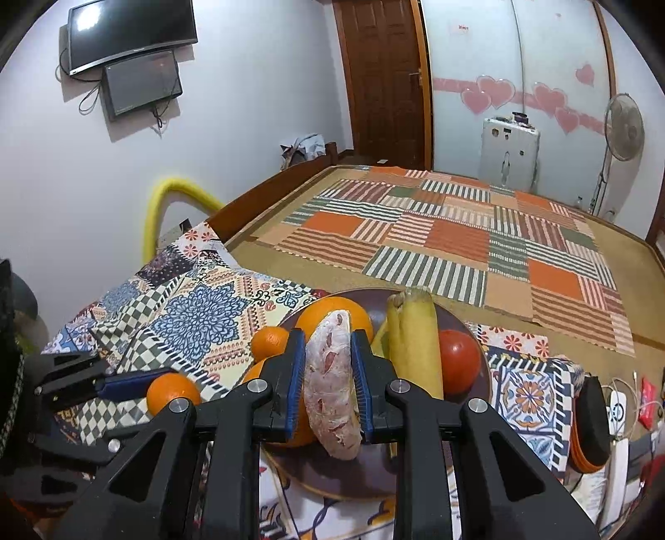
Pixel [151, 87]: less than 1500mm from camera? yep
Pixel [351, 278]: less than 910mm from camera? yep
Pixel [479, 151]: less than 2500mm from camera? yep
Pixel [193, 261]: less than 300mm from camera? nope
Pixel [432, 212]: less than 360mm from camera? nope
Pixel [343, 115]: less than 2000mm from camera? nope
